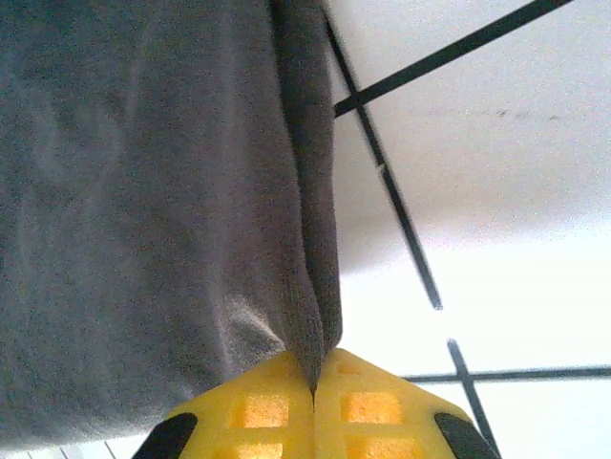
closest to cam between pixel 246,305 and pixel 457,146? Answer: pixel 457,146
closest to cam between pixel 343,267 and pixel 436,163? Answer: pixel 436,163
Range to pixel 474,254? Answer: ~114 mm
